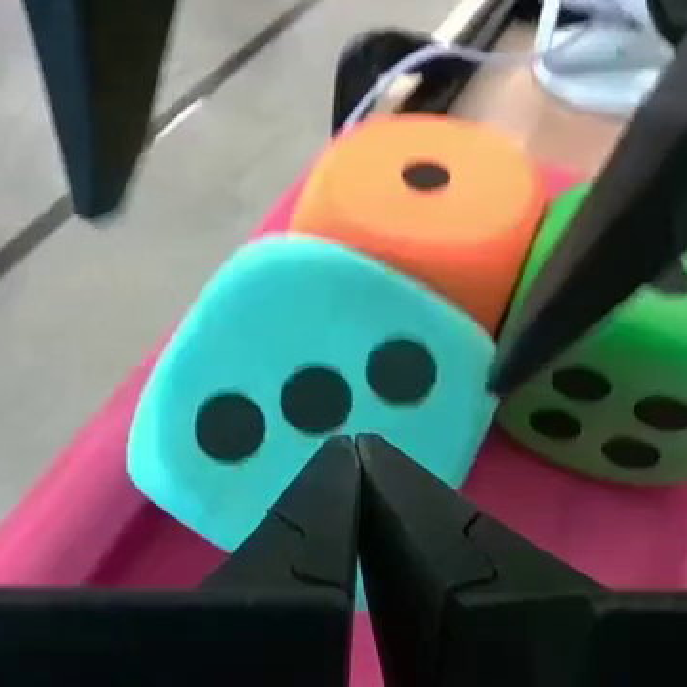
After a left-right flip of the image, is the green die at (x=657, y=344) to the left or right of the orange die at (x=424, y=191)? left
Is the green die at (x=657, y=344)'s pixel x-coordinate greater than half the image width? yes
